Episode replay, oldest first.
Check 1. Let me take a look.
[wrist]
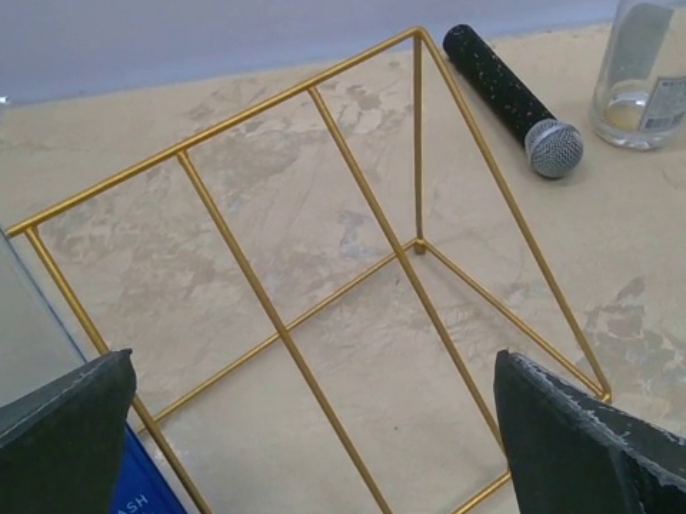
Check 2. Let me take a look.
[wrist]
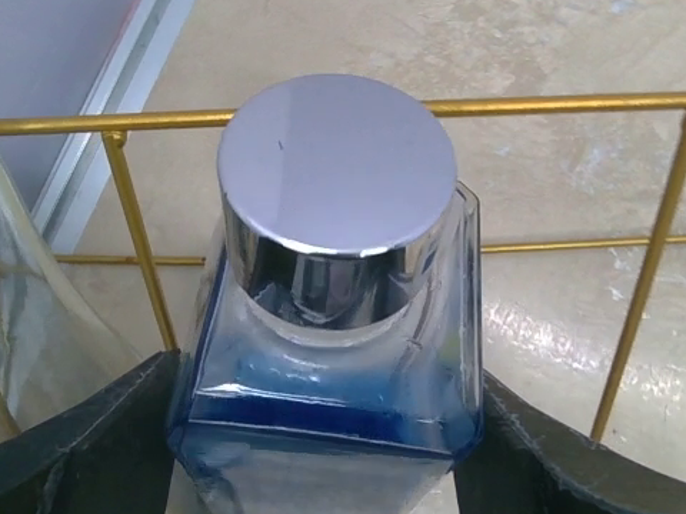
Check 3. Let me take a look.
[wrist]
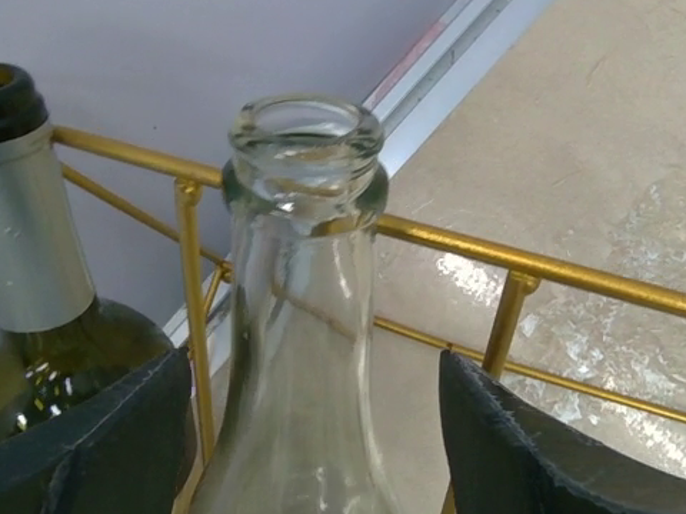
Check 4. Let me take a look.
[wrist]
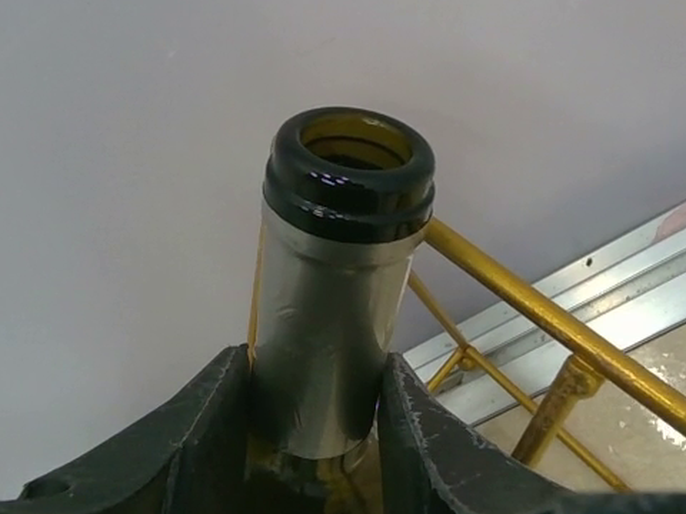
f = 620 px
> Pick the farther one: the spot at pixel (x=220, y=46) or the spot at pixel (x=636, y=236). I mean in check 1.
spot at pixel (x=220, y=46)
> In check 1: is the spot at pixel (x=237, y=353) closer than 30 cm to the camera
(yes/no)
no
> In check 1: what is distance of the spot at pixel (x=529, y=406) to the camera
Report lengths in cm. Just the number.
11.9
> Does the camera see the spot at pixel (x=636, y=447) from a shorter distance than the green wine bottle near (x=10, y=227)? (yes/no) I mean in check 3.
no
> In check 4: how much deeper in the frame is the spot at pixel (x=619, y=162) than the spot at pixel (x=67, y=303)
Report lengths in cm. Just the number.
4.9
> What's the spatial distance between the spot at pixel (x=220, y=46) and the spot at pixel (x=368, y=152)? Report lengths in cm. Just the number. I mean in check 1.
23.6
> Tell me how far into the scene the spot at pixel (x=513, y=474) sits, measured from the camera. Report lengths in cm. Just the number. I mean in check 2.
8.7
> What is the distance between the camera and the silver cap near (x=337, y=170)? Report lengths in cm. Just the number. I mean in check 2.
8.7
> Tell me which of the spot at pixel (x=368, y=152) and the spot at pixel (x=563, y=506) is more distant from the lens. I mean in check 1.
spot at pixel (x=368, y=152)
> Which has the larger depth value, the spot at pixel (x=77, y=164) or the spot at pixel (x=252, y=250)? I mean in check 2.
spot at pixel (x=77, y=164)
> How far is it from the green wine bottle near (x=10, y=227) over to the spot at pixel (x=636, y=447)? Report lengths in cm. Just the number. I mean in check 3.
28.5
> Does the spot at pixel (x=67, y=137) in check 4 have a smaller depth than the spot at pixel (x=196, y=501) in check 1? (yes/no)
yes
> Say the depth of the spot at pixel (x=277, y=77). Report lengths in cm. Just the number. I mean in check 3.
31.0
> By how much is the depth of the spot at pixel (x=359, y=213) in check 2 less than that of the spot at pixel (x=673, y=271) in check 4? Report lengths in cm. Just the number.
20.5
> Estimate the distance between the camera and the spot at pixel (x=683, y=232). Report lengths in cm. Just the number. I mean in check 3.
30.5
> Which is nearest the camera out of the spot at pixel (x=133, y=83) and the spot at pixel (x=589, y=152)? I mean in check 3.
spot at pixel (x=133, y=83)
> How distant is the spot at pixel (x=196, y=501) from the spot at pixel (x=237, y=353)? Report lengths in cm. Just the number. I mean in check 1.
16.6
